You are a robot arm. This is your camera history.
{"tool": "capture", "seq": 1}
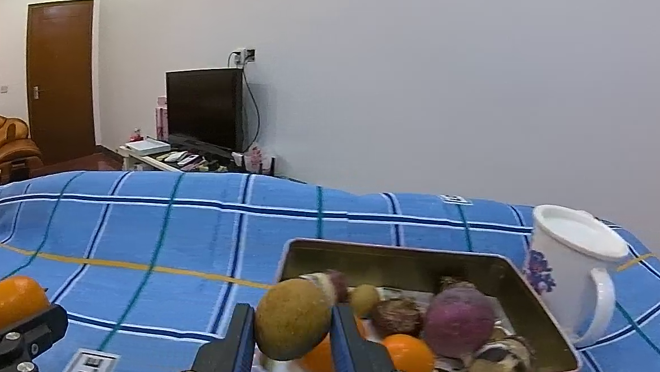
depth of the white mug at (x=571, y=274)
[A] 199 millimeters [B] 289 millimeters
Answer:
A
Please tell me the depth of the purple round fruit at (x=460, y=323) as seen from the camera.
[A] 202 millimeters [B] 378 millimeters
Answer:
A
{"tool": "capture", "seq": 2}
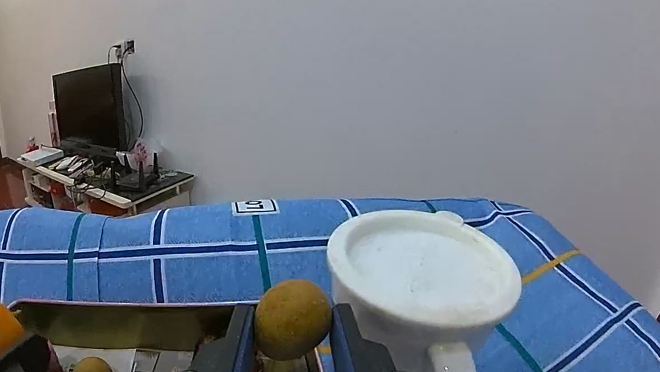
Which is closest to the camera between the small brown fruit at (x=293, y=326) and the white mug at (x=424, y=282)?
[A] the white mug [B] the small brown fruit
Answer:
B
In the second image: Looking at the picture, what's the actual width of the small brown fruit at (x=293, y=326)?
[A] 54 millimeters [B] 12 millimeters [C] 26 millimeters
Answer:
C
